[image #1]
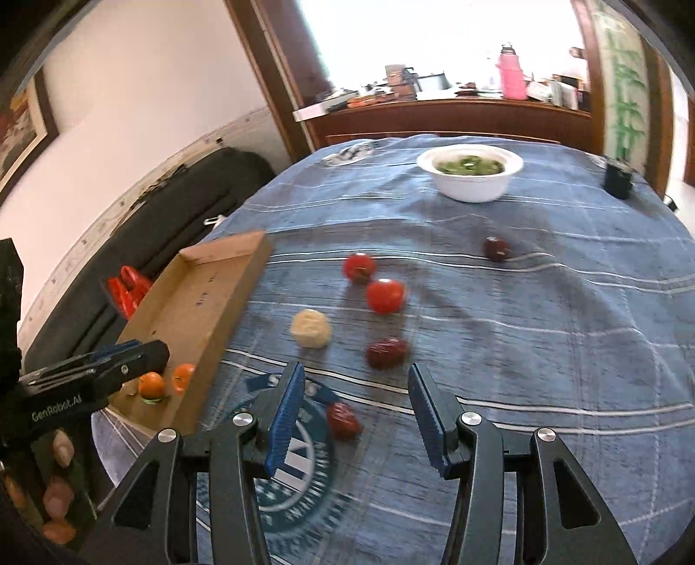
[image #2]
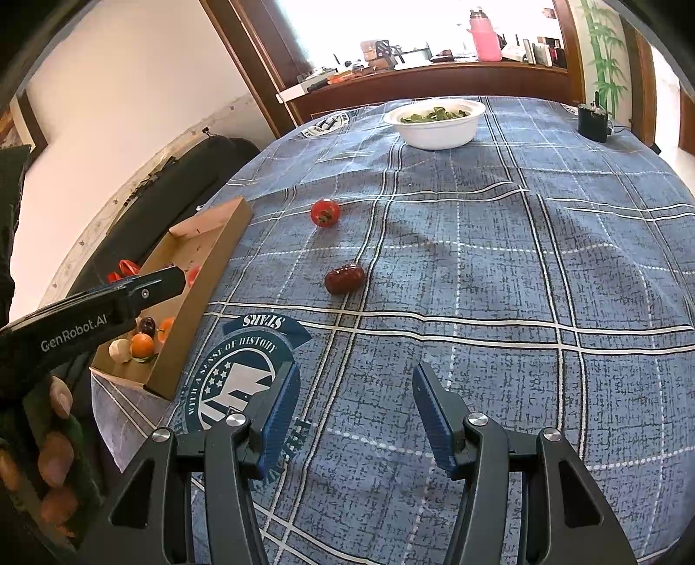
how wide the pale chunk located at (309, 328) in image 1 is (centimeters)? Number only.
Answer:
3.7
